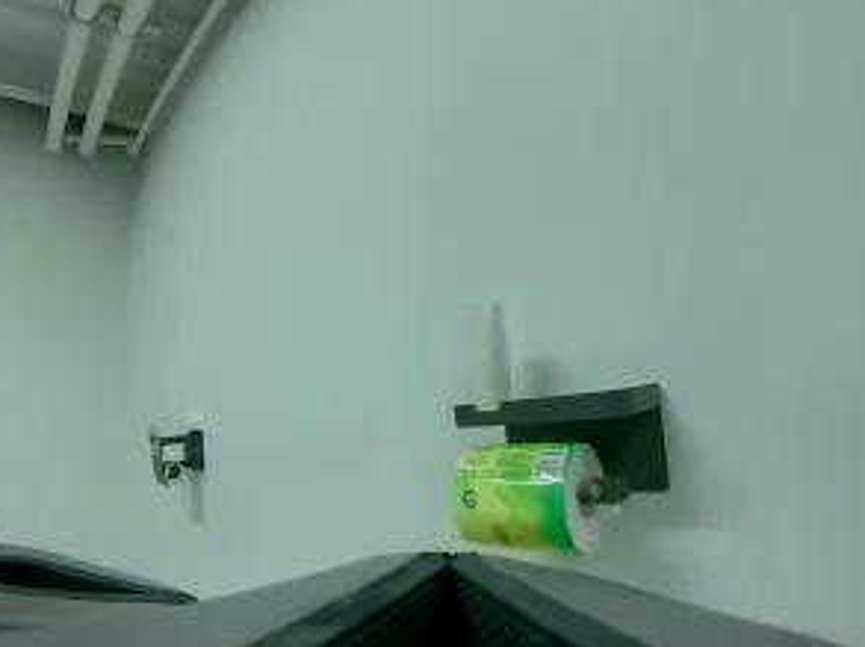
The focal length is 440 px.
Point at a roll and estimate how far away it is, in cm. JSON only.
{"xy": [524, 500], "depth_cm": 31.3}
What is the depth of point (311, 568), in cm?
69.5
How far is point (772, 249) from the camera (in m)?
0.31
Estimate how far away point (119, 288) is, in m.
1.88
